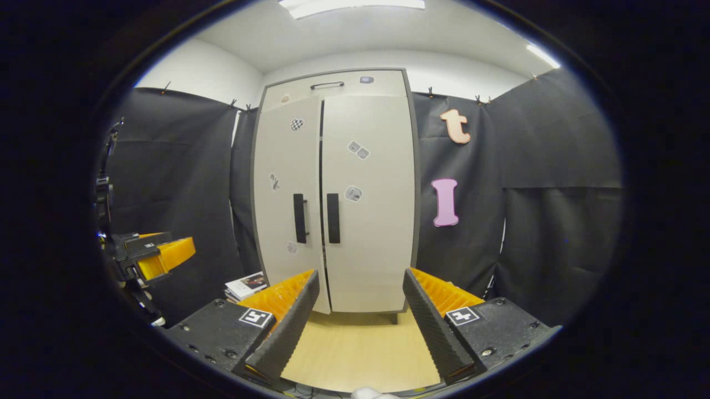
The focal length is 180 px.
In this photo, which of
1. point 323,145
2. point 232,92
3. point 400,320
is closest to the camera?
point 323,145

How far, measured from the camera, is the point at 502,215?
0.887m

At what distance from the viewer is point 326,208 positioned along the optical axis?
1.452 feet

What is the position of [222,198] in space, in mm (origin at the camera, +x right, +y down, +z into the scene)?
(-991, -49, 1037)

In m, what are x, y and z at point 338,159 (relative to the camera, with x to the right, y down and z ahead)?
(-0.047, -0.127, 0.438)

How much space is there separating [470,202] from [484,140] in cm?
50.4

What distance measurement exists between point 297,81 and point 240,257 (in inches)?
55.72

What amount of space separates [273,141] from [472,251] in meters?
1.245

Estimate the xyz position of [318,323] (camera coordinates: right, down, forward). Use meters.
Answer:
(-0.156, 0.562, 0.565)

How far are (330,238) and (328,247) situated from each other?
3.9 centimetres

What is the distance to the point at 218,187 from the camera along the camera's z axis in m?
1.005

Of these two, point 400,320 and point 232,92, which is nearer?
point 400,320

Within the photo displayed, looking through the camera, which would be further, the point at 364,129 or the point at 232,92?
the point at 232,92

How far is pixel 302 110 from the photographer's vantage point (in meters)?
0.438

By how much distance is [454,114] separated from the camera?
0.929m

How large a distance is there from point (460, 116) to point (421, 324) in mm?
1318

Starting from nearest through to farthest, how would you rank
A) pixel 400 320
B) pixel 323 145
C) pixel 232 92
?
pixel 323 145, pixel 400 320, pixel 232 92

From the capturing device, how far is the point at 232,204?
1.130m

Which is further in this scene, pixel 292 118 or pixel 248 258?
pixel 248 258

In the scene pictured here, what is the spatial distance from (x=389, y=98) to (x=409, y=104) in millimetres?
66

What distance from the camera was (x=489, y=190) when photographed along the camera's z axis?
905 mm

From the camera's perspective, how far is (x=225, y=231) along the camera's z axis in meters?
1.047

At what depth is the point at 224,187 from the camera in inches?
41.73
